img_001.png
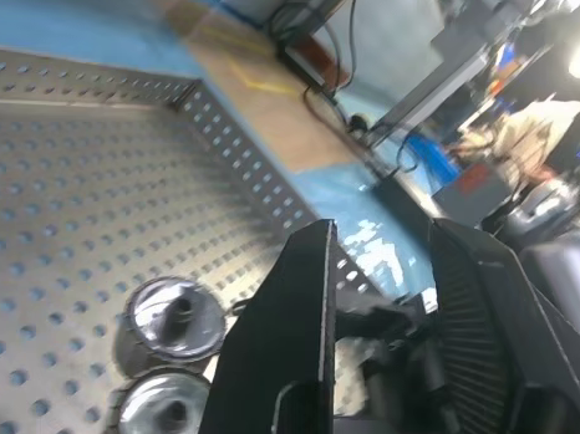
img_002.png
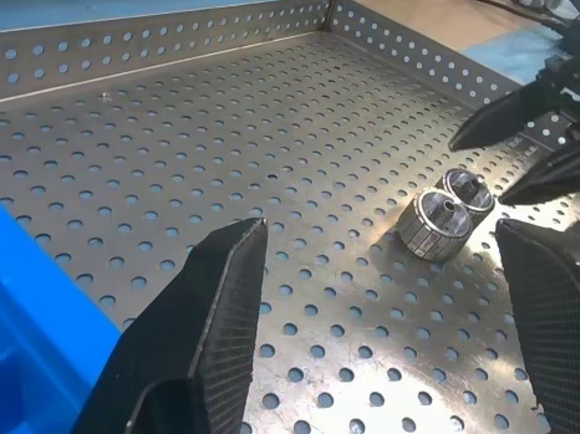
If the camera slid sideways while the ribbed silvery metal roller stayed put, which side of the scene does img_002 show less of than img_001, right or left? right
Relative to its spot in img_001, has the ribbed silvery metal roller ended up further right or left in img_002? right
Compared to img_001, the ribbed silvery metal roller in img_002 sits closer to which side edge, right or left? right
